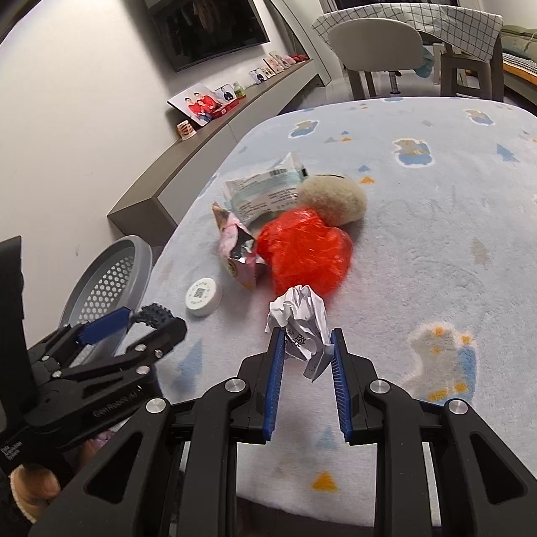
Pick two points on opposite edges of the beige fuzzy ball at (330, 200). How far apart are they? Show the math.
True size ≈ 6.2 cm
Endpoints: (297, 199), (367, 202)
Size in the image = √((367 − 297)² + (202 − 199)²) = 70 px
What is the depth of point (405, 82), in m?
2.01
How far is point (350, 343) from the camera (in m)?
0.18
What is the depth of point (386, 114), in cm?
40.2
